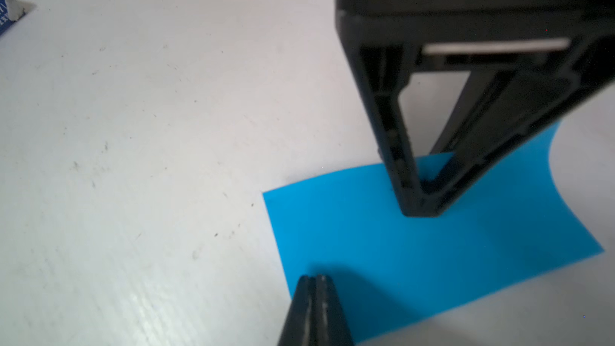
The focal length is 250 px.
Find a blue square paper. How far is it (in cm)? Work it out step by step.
Pixel: (436, 257)
Edge pixels: (285, 275), (558, 191)
Span in the image = sqrt((558 - 285)^2 + (275 - 191)^2) = 286 px
True span ≈ 12.1 cm
Distance = focal length * true span / span in the image = 250 * 12.1 / 286 = 10.6 cm
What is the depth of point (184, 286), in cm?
10.5
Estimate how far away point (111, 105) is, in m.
0.149
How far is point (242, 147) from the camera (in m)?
0.130
